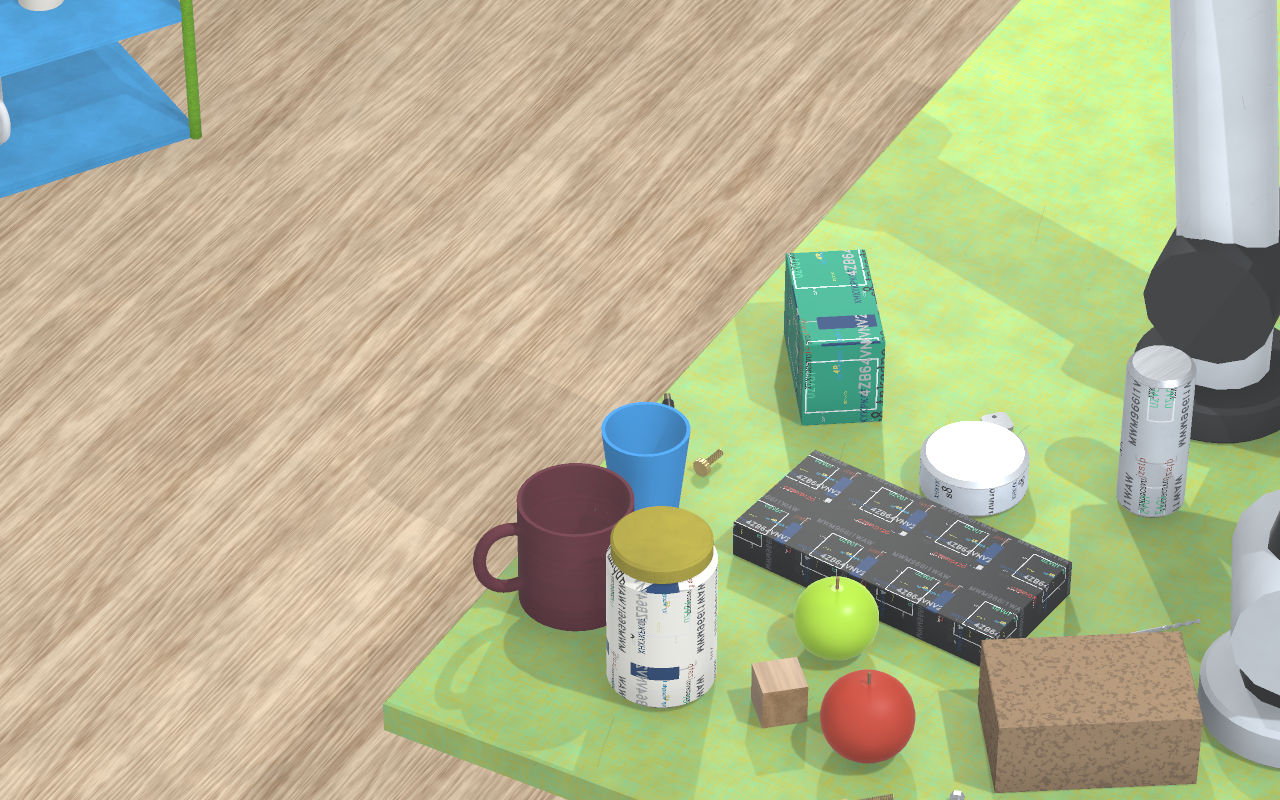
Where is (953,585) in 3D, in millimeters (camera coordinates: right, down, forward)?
(236, 139, 3413)

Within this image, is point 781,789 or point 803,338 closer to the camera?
point 781,789

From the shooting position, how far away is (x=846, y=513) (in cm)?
348.1

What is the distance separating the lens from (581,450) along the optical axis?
4.648m

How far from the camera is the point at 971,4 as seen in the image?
209.43 inches

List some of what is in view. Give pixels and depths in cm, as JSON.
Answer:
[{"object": "bolt", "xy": [704, 464], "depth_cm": 356.1}, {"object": "box", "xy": [902, 556], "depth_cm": 344.0}]

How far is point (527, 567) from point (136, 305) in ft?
5.004

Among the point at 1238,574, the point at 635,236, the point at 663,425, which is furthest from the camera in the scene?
the point at 635,236

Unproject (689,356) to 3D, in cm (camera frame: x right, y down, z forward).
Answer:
(5.2, -4.6, 477.5)

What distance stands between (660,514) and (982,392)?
437 millimetres

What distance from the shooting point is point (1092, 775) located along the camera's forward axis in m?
3.274

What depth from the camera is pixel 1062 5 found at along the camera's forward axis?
411.4cm

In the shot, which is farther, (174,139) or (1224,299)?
(174,139)

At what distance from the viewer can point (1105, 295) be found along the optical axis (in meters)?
3.761

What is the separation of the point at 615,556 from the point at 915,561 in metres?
0.270

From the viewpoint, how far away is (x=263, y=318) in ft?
15.841

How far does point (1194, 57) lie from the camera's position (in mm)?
3432

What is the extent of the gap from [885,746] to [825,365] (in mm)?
420
